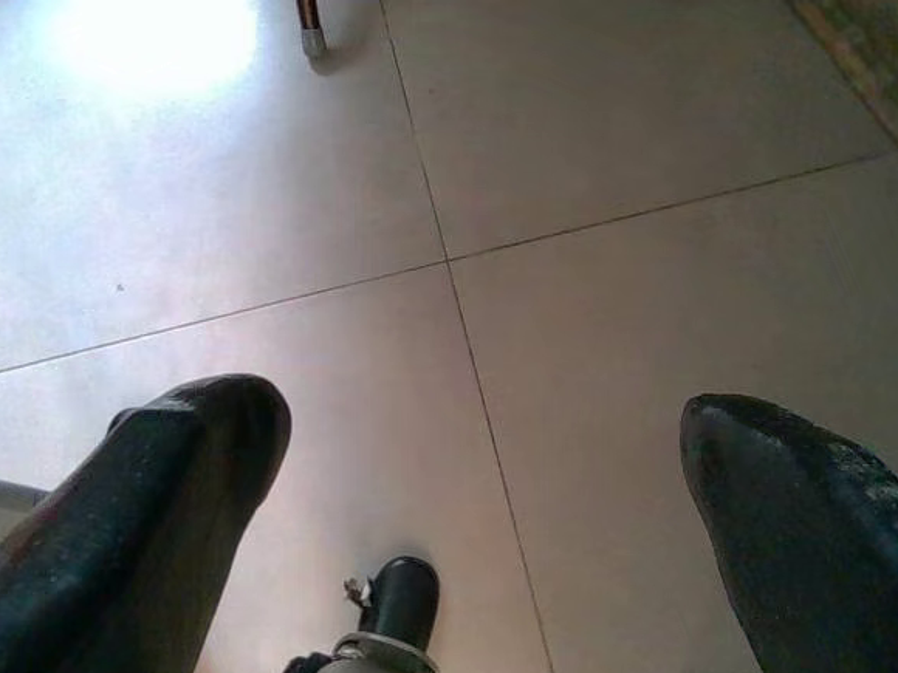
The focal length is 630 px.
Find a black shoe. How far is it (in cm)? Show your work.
Pixel: (400, 607)
Opposite edges: (370, 588), (435, 609)
Size in pixels = √((435 - 370)² + (609 - 588)²) = 68 px
Actual size ≈ 6.6 cm
Depth = focal length × actual size / size in pixels = 630 × 6.6 / 68 = 61.1 cm
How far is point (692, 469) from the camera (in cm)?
10.0
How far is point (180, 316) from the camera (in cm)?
66.1
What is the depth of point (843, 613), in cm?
6.4
